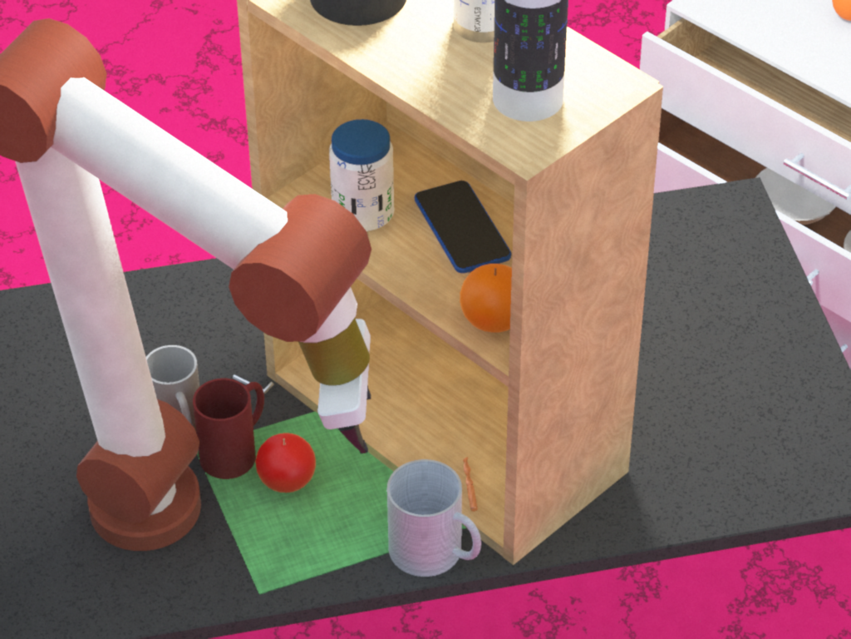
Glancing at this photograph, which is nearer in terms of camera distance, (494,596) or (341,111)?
(341,111)

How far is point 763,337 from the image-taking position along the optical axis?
303.9 cm

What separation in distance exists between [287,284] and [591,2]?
8.654 feet

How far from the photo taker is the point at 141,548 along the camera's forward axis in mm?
2779

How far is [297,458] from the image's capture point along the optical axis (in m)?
2.81

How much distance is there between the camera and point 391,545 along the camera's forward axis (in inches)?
108.44

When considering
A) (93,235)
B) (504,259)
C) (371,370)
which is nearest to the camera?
(93,235)

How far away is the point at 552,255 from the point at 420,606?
1.35 m

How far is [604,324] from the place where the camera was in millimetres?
2610

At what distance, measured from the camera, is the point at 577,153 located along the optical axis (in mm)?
2362

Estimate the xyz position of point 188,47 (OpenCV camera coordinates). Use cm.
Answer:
(-49.5, -56.7, 468.6)

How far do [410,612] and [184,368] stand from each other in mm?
910

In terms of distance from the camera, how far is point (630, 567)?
12.201 feet

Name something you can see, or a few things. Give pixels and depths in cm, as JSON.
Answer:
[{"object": "jar", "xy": [363, 171], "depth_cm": 263.8}]

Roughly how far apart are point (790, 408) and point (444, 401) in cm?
45.6

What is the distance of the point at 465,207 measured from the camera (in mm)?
2731

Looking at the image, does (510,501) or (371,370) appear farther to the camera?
(371,370)

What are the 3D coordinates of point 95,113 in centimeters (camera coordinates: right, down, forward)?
(-34.4, -21.4, 233.7)
